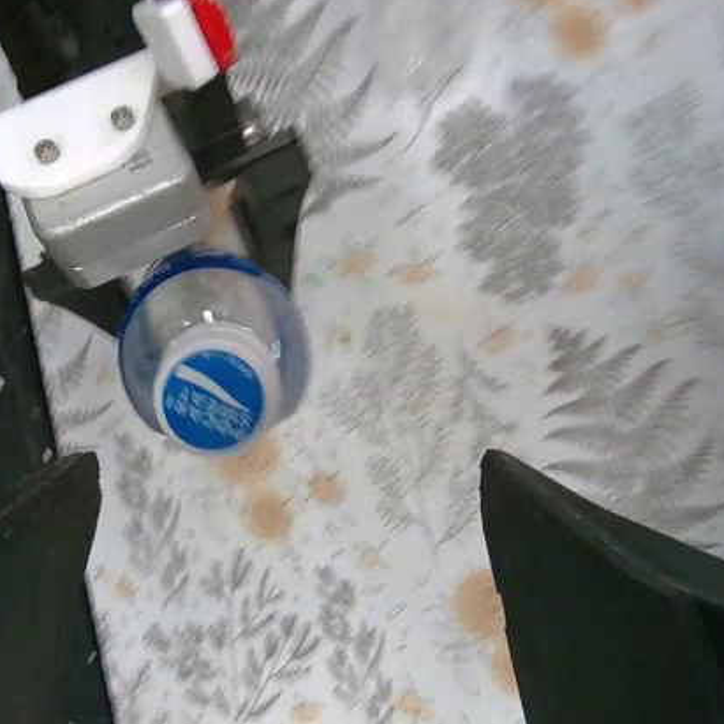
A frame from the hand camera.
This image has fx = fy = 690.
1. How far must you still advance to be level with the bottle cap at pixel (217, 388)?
~0.021 meters
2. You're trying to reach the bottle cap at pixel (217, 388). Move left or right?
left
